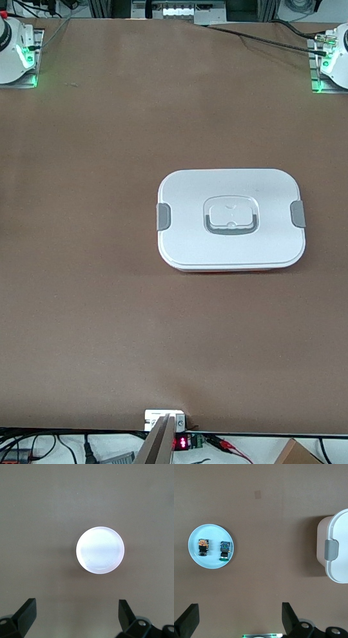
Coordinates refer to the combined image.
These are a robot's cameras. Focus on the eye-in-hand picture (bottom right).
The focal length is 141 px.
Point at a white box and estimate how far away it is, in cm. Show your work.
Position in the image: (346, 547)
Opposite edges: (340, 511), (340, 583)
Size in pixels = 583 − 511 = 72 px
Real size ≈ 21.9 cm
Depth = focal length × real size / size in pixels = 141 × 21.9 / 72 = 42.9 cm
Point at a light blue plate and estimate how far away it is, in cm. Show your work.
Position in the image: (211, 564)
Opposite edges: (188, 546), (233, 546)
Size in pixels = 233 − 188 = 45 px
Real size ≈ 18.5 cm
Depth = focal length × real size / size in pixels = 141 × 18.5 / 45 = 58.0 cm
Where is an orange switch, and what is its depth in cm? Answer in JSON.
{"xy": [202, 547], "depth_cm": 55.3}
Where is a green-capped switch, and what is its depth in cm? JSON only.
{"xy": [225, 550], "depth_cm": 55.6}
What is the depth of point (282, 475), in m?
0.515
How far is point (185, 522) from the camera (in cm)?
56.2
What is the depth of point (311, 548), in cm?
57.7
